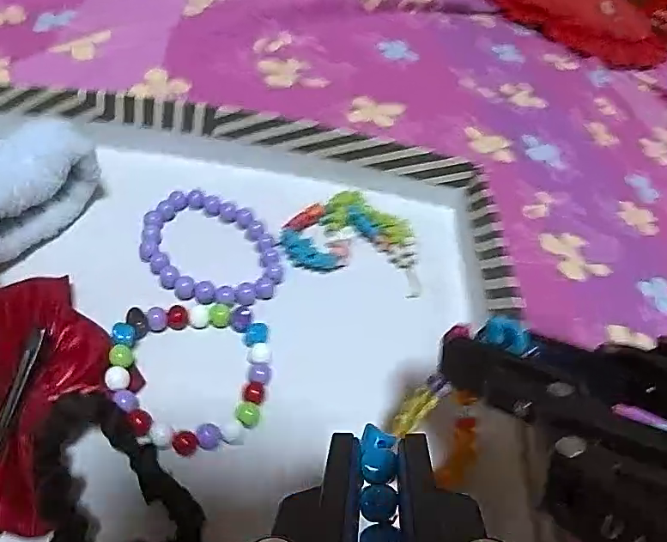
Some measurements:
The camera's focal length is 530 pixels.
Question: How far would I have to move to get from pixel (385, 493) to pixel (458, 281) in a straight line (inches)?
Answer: About 7.0 in, straight-line.

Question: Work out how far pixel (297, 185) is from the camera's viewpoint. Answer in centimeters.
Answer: I'd estimate 28.6 cm.

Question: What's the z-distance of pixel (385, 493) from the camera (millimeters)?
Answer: Its depth is about 110 mm.

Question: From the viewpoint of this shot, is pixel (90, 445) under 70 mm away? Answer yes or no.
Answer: No

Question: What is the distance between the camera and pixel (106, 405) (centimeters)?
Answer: 17.1 cm or so.

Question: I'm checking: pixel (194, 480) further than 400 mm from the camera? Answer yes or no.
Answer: No

